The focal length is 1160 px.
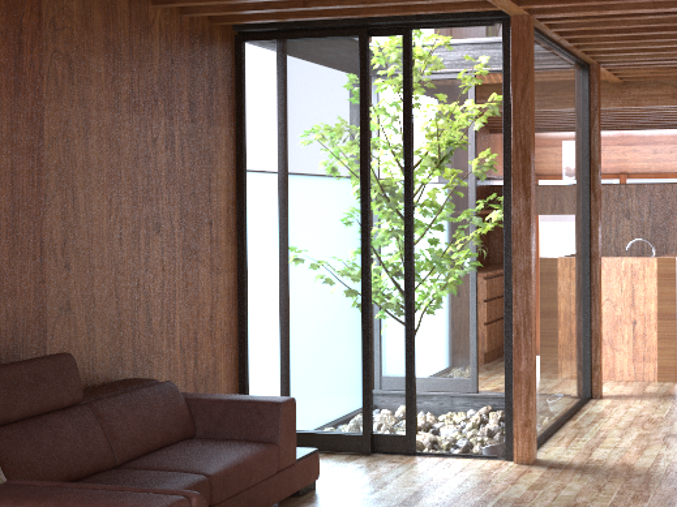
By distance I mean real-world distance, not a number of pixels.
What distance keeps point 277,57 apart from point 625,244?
5.64 m

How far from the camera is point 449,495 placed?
5283 mm

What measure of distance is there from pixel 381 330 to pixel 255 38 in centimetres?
173

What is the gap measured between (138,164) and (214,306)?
101 centimetres

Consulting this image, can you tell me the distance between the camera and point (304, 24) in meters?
6.24

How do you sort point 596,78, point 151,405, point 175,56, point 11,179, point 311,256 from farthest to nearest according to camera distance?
point 596,78, point 311,256, point 175,56, point 151,405, point 11,179

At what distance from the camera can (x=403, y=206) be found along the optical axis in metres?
6.13

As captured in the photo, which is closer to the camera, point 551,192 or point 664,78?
point 551,192

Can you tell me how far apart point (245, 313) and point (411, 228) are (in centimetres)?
105

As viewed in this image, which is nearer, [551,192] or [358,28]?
[358,28]

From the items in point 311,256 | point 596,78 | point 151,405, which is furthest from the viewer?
point 596,78

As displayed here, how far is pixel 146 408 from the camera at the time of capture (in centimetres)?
501

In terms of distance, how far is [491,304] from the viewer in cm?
976

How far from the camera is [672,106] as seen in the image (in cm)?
876

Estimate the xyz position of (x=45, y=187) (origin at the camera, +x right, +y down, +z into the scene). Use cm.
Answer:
(-119, -27, 491)

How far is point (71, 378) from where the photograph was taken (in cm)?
468

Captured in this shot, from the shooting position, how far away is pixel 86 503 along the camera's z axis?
3099mm

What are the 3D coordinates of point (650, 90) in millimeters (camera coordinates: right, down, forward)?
(2426, -1275, 8802)

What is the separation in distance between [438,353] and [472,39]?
7.34 ft

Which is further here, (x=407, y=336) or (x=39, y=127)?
(x=407, y=336)

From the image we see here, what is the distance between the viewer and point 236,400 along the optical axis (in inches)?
206

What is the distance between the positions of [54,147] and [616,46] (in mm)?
3569

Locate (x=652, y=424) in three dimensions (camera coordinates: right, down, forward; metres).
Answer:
(1.89, 1.03, 6.82)
